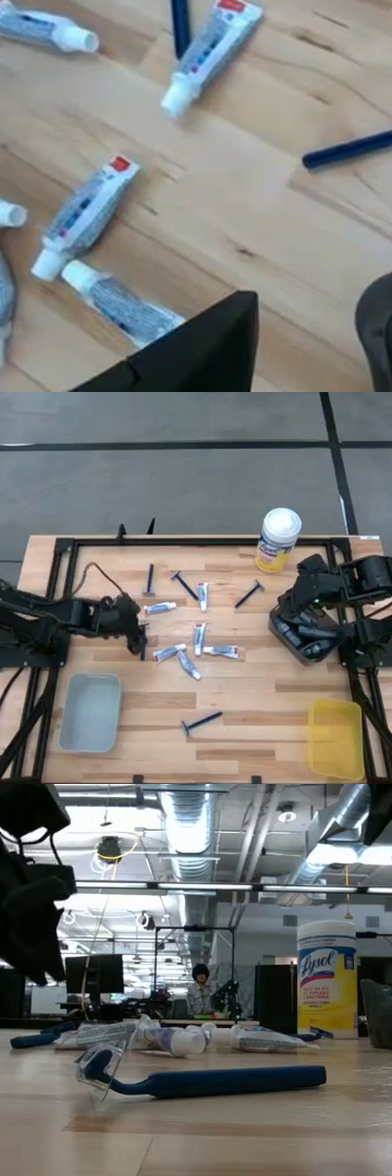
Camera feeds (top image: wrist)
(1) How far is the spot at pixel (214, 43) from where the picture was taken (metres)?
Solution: 0.406 m
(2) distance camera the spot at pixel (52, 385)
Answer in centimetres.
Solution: 39.9 cm
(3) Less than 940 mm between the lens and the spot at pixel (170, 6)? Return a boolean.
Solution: True
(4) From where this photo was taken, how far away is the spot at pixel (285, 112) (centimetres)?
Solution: 38.7 cm
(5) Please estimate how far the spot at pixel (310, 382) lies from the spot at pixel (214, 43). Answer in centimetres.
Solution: 24.1 cm
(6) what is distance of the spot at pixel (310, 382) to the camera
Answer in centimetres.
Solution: 33.3 cm
